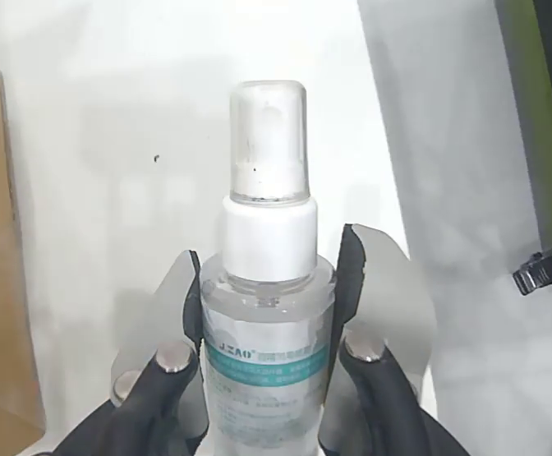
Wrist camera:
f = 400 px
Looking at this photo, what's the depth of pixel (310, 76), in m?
0.221 m
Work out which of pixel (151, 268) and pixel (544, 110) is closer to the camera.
pixel (151, 268)
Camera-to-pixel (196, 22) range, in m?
0.232 m
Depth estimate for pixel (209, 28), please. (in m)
0.231 m
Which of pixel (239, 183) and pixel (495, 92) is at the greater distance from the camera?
pixel (495, 92)
